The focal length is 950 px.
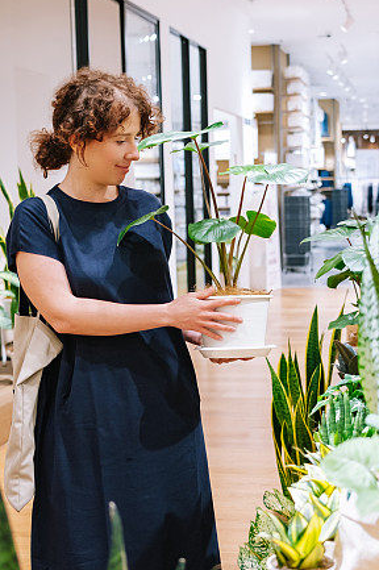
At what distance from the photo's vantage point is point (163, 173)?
8406mm

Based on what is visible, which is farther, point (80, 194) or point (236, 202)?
point (236, 202)

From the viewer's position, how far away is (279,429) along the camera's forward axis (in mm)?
2254

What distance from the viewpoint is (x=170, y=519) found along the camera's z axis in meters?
2.06

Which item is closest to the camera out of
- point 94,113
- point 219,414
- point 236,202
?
point 94,113

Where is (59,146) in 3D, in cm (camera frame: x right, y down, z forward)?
(-29, -31, 213)

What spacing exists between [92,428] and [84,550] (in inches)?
10.2

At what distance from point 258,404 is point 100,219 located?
4.15m

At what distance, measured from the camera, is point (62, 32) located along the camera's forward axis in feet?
20.5

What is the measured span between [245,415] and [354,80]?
49.3ft

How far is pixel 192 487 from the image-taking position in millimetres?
2089

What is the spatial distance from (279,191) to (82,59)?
9154 millimetres

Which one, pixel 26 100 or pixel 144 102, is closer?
pixel 144 102

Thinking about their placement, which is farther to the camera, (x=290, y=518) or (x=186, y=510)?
(x=186, y=510)

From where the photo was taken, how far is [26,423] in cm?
202

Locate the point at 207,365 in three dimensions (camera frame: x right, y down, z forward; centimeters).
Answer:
(14, 64, 753)

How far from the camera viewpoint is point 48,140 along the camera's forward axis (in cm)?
216

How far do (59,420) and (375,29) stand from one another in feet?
40.4

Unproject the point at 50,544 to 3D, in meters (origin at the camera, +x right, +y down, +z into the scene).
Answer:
(-0.30, 0.55, 2.03)

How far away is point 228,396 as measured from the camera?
6315 mm

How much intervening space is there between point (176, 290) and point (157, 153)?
4.85ft

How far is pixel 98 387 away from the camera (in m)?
2.00

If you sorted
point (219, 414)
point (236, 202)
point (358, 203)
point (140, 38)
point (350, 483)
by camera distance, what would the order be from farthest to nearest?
point (358, 203) > point (236, 202) > point (140, 38) > point (219, 414) > point (350, 483)
